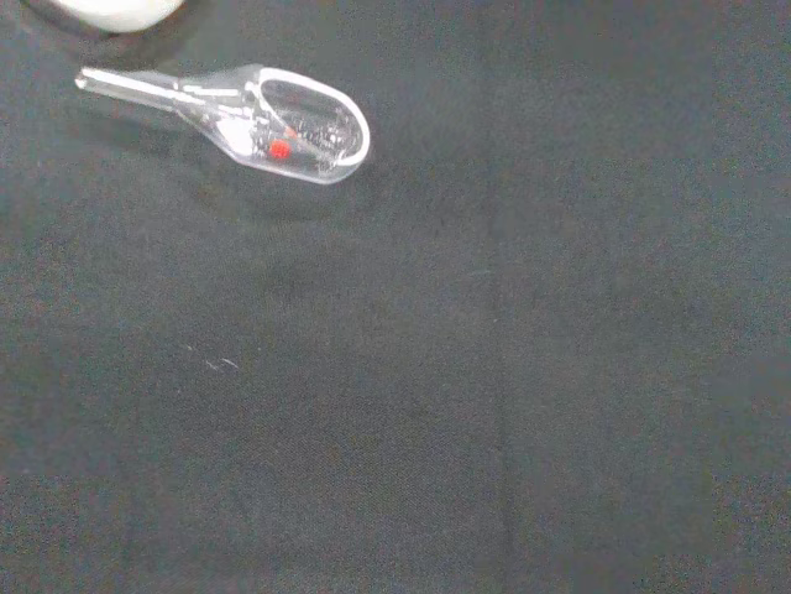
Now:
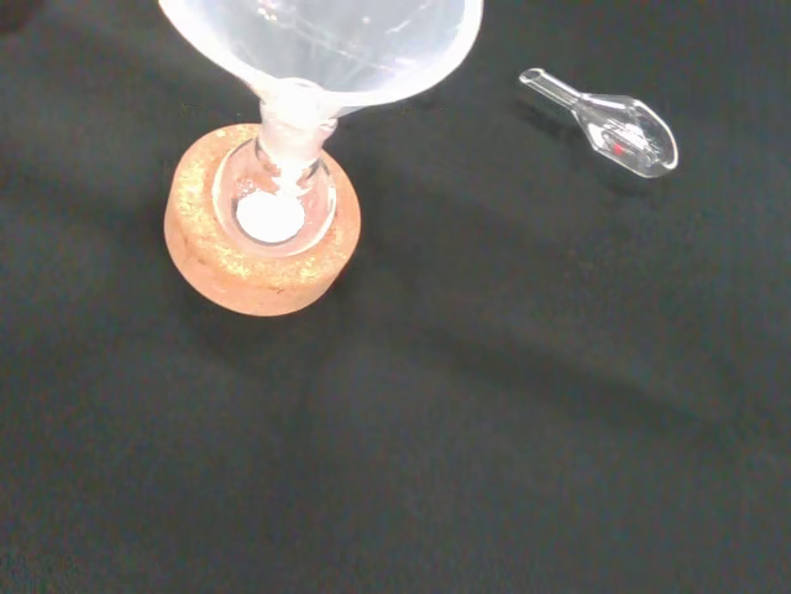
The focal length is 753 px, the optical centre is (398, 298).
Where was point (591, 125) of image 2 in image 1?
[222, 124]
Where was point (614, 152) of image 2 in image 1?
[274, 157]
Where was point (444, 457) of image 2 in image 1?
out of view
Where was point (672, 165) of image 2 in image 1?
[359, 155]
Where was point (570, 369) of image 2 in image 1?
[173, 562]
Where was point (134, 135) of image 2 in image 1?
out of view
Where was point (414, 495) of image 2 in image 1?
out of view
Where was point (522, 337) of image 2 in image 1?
[71, 532]
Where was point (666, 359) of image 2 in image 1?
[372, 479]
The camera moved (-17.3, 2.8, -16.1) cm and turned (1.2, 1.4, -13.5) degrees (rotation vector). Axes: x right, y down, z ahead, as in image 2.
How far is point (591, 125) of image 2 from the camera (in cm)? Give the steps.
Match in image 1: (222, 124)
Lens distortion: small
Corrected for the turn = (222, 124) rotated by (-1.2, -1.4, 13.5) degrees = (247, 101)
Parallax in x = 247 - 591 = -344 px
Pixels from centre = 247 - 398 = -151 px
Depth = (focal length * move right - pixels from centre * move ahead) / parallax = (753 * (-17.3) - (-151) * (-16.1)) / (-344) = (-13026.9 - 2431.1) / (-344) = -15458 / (-344) = 44.9 cm
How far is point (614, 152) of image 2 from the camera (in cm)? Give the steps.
Match in image 1: (274, 157)
Lens distortion: small
Corrected for the turn = (274, 157) rotated by (-1.2, -1.4, 13.5) degrees = (290, 145)
Parallax in x = 290 - 614 = -324 px
Pixels from centre = 290 - 398 = -108 px
Depth = (focal length * move right - pixels from centre * move ahead) / parallax = (753 * (-17.3) - (-108) * (-16.1)) / (-324) = (-13026.9 - 1738.8) / (-324) = -14765.7 / (-324) = 45.6 cm
